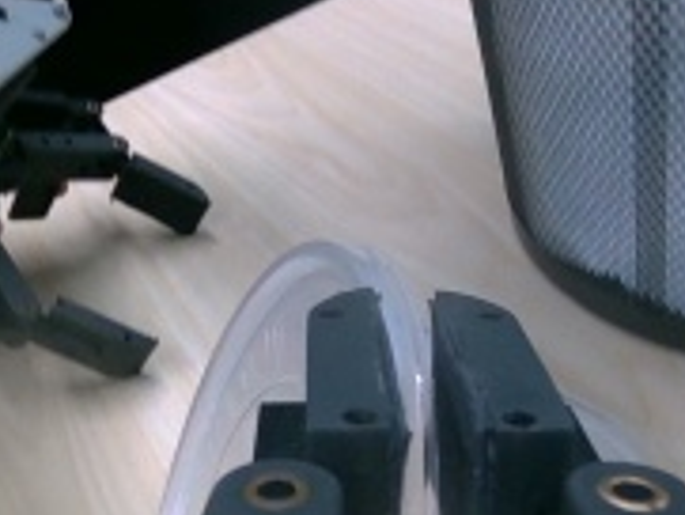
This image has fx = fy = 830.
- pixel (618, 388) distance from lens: 26.2 cm
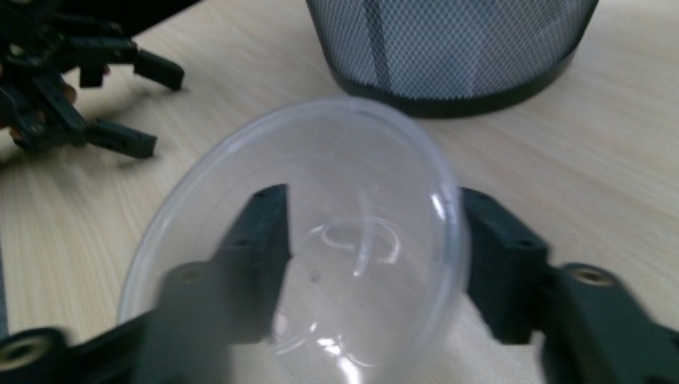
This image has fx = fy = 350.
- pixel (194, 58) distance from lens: 36.6 cm
